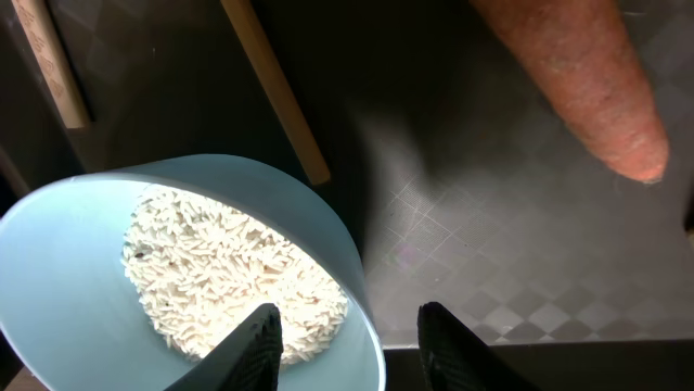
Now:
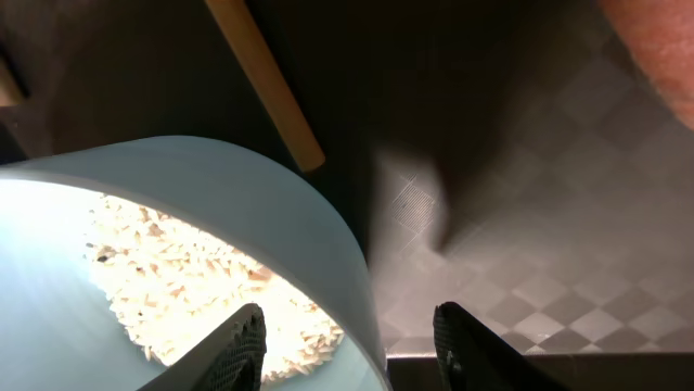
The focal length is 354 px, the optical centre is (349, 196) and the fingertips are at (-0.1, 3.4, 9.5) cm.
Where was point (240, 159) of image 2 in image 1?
[265, 172]
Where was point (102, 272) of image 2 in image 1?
[136, 267]
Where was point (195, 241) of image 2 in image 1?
[222, 240]
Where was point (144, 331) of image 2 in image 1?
[168, 321]
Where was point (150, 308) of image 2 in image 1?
[177, 299]
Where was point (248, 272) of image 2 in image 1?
[264, 266]
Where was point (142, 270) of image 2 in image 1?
[174, 265]
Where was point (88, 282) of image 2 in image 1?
[124, 277]
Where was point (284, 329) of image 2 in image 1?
[290, 319]
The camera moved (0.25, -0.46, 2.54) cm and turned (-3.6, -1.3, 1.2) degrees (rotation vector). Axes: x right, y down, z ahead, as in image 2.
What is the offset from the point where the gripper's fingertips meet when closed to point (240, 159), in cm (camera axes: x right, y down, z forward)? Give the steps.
Same point in image 1: (265, 172)
Lens distortion: small
Corrected for the turn = (265, 172) rotated by (3.6, 1.3, -1.2) degrees = (272, 151)
Parallax in x = 272 - 240 = 32 px
Pixels from centre = 272 - 349 = -77 px
Depth = (focal length * move right - pixels from centre * move ahead) / parallax = (354 * 0.25 - (-77) * 2.54) / 32 = (88.5 - (-195.58)) / 32 = 284.08 / 32 = 8.9 cm
Right of the camera = (x - centre x) * depth / focal length = (240 - 349) * 8.9 / 354 = -2.7 cm
Down from the camera = (y - centre y) * depth / focal length = (159 - 196) * 8.9 / 354 = -0.9 cm
Offset = (right, down, depth) - fingertips = (-2.7, -0.9, 8.9) - (-0.1, 3.4, 9.5) = (-2.6, -4.3, -0.6) cm
Is that point where the fingertips would close? no
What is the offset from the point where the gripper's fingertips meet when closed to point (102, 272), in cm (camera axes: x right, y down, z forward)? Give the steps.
Same point in image 1: (136, 267)
Lens distortion: small
Corrected for the turn = (136, 267) rotated by (3.6, 1.3, -1.2) degrees = (150, 248)
Parallax in x = 150 - 102 = 48 px
Pixels from centre = 150 - 349 = -199 px
Depth = (focal length * move right - pixels from centre * move ahead) / parallax = (354 * 0.25 - (-199) * 2.54) / 48 = (88.5 - (-505.46)) / 48 = 593.96 / 48 = 12.4 cm
Right of the camera ≈ -8.8 cm
Down from the camera ≈ 2.7 cm
Offset = (right, down, depth) - fingertips = (-8.8, 2.7, 12.4) - (-0.1, 3.4, 9.5) = (-8.7, -0.7, 2.9) cm
Is that point where the fingertips would close? no
